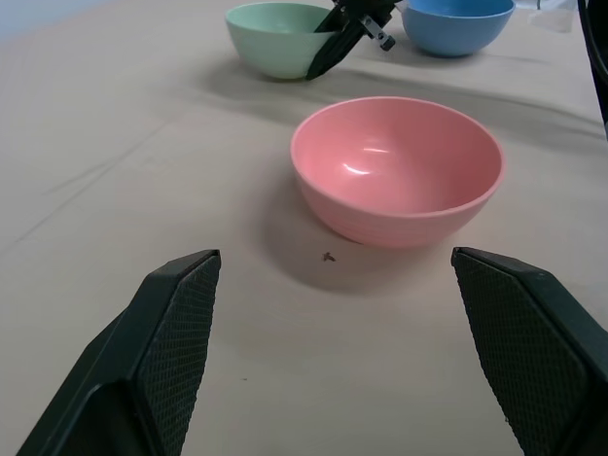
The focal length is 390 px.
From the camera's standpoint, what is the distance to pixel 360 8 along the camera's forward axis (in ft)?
1.183

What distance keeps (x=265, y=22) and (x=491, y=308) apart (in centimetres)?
44.9

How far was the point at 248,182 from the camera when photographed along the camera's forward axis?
295mm

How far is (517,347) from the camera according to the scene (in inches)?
2.86

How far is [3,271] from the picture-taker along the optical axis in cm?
24.4

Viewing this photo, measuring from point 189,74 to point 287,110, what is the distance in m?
0.147

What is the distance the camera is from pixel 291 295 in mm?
224

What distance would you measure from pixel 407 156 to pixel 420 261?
9.4cm

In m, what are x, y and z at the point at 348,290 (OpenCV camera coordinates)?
(0.026, 0.036, 0.225)

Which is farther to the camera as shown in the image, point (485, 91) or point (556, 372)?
point (485, 91)

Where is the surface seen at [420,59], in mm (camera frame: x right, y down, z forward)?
(139, -201, 453)

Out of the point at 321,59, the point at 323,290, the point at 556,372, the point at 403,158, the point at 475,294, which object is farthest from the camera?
the point at 321,59

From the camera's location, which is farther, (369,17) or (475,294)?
(369,17)

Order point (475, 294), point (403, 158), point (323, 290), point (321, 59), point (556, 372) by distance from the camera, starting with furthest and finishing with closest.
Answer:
1. point (321, 59)
2. point (403, 158)
3. point (323, 290)
4. point (475, 294)
5. point (556, 372)

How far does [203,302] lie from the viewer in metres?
0.089

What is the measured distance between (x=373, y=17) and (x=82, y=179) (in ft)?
0.984

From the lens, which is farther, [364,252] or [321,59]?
[321,59]

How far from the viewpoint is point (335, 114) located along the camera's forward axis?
27.9 cm

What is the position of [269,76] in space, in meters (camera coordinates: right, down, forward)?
(-0.038, -0.169, 0.425)

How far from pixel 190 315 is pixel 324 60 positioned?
35.9cm

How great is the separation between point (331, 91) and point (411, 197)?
179mm

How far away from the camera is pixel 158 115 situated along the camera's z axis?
14.70 inches

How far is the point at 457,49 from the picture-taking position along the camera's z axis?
1.476 feet
